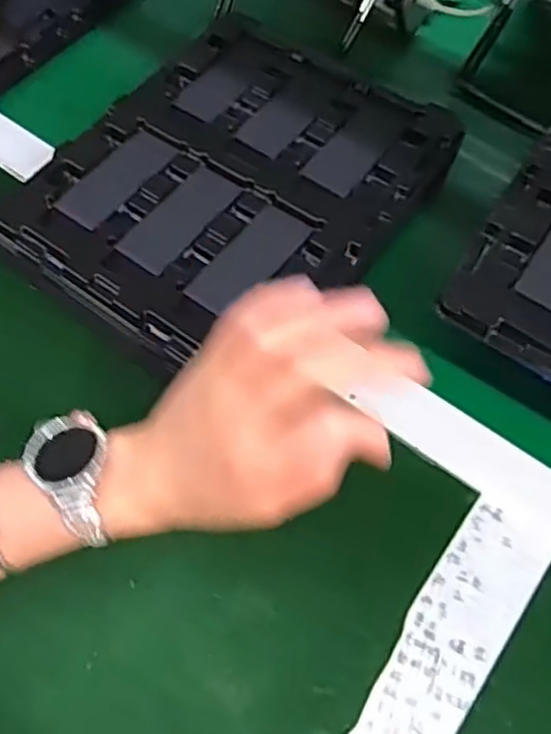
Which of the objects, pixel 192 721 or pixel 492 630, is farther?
pixel 492 630

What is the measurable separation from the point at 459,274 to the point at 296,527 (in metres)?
0.181

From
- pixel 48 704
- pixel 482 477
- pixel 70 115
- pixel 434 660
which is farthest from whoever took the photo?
pixel 70 115

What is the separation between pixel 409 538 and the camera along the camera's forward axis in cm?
43.2

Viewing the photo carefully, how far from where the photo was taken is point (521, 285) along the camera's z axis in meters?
0.442

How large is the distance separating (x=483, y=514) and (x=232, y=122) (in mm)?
318

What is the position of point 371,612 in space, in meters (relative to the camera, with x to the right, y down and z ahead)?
(0.052, 0.140, 0.410)

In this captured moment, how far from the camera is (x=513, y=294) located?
1.440 ft

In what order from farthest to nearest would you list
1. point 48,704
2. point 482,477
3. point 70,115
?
point 70,115
point 482,477
point 48,704

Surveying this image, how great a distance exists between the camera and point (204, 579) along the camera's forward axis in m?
0.403

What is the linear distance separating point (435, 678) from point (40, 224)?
14.31 inches

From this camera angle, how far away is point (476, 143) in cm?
58.0

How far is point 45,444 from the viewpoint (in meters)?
0.358

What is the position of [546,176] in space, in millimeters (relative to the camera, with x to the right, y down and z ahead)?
(170, -123, 480)

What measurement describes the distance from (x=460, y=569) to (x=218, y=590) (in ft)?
0.471

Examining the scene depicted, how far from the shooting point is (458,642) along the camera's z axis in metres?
0.413

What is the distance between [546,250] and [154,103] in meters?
0.288

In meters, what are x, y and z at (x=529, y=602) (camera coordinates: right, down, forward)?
(0.141, 0.135, 0.425)

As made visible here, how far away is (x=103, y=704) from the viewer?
36.9cm

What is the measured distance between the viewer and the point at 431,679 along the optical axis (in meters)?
0.402

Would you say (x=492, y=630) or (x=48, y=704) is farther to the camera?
(x=492, y=630)

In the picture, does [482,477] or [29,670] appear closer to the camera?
[29,670]

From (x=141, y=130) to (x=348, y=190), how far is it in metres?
0.155
